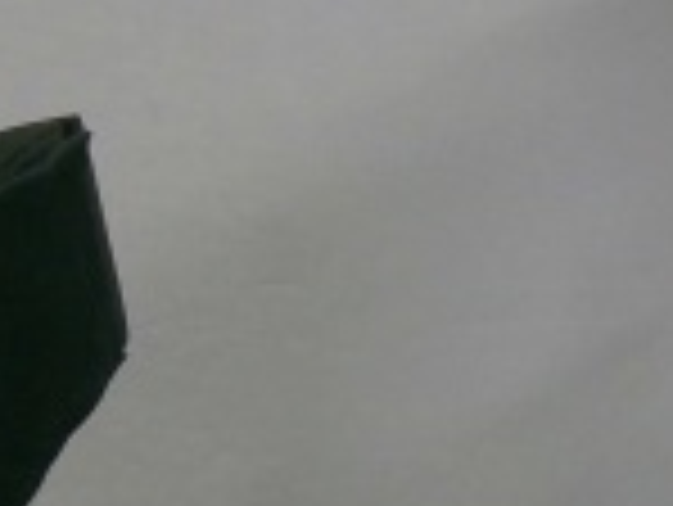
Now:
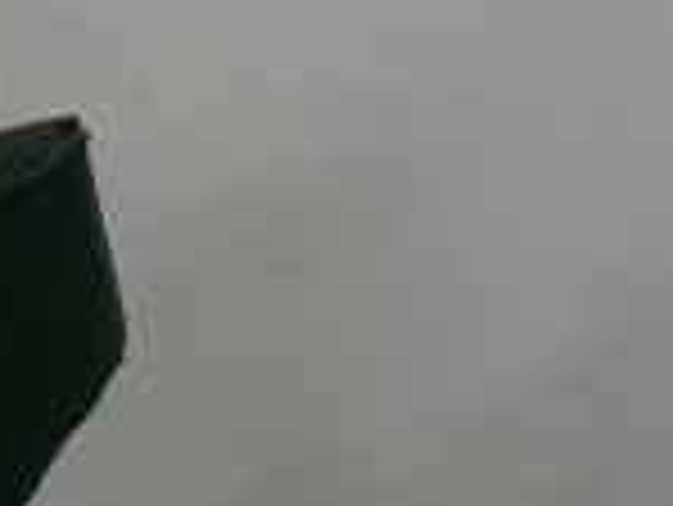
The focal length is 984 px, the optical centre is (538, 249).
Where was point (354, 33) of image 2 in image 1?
[357, 42]
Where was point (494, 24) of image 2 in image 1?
[496, 33]
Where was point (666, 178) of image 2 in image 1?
[667, 185]
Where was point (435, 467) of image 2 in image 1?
[437, 472]
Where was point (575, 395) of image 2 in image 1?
[577, 400]
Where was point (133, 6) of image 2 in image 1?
[139, 16]
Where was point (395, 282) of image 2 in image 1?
[397, 288]
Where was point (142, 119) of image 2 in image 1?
[147, 127]
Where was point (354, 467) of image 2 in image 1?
[356, 472]
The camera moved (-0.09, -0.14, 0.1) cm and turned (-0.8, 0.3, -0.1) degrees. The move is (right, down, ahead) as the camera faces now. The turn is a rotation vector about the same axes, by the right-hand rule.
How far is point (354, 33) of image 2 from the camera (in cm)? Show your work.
In image 1: (357, 42)
Lens distortion: small
Corrected for the turn = (357, 42) rotated by (0.8, -0.3, 0.1) degrees = (351, 27)
Parallax in y = 27 - 33 = -6 px, too small to triangulate
Depth by eye ≈ 23.2 cm
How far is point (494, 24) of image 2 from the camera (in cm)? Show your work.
In image 1: (496, 33)
Lens distortion: small
Corrected for the turn = (496, 33) rotated by (0.8, -0.3, 0.1) degrees = (491, 18)
Parallax in y = 18 - 24 = -6 px, too small to triangulate
Depth by eye ≈ 23.9 cm
